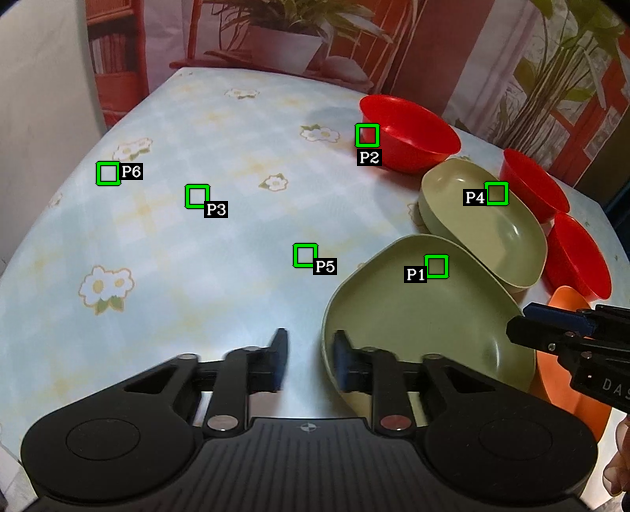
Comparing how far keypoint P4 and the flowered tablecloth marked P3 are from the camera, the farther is keypoint P4.
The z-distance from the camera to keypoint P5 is 8.0 in.
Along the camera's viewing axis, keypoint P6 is 8.6 in out.
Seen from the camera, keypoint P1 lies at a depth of 7.9 in.
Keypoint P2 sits 10.2 in from the camera.
